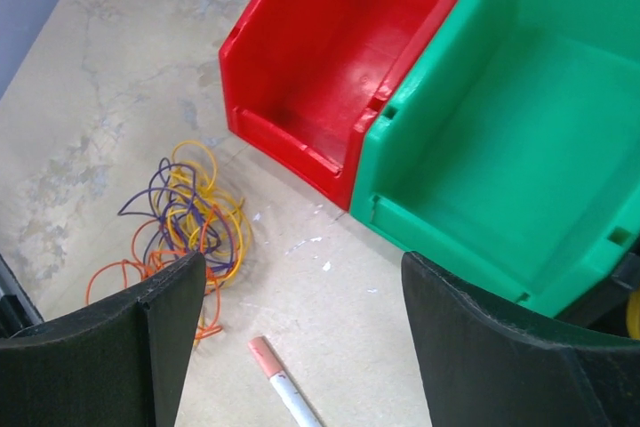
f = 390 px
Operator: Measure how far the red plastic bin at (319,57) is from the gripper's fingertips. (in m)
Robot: 0.216 metres.
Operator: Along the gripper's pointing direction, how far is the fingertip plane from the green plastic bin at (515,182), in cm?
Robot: 8.6 centimetres.
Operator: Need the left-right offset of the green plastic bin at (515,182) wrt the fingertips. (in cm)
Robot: Right 13.2 centimetres.
